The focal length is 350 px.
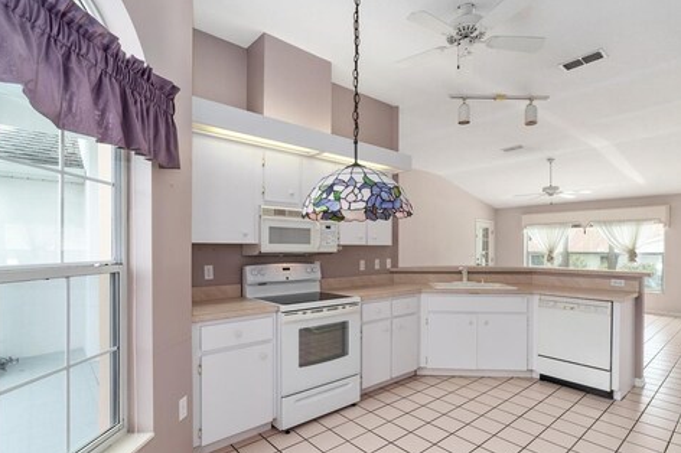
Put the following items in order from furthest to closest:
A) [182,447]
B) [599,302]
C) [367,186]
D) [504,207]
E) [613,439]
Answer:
[504,207] → [599,302] → [613,439] → [182,447] → [367,186]

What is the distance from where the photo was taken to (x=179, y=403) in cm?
191

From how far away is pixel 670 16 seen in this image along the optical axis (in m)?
2.45

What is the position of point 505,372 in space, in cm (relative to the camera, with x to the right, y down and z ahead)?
(168, 149, 342)

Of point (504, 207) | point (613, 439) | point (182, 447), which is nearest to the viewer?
point (182, 447)

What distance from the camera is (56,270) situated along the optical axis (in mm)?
1381

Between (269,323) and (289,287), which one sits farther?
(289,287)

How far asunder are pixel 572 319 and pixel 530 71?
7.62ft

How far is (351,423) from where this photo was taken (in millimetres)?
2570

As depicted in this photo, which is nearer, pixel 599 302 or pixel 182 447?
pixel 182 447

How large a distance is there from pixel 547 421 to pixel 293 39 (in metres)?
3.59

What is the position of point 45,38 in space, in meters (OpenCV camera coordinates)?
(-0.89, -0.56, 1.14)

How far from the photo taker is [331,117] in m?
3.50

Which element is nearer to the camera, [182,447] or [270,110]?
[182,447]

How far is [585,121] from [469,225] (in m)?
4.07

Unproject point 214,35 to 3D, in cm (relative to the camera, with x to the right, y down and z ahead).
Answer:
(-99, -150, 294)

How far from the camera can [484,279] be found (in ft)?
13.3

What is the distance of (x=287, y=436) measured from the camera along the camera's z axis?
2.40 meters

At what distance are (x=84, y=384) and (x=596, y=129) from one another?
5565mm

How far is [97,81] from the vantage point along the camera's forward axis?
1.35 metres

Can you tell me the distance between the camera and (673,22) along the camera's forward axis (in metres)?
2.50

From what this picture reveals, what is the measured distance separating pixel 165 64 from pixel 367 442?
256 cm

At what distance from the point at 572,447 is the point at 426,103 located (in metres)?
3.49
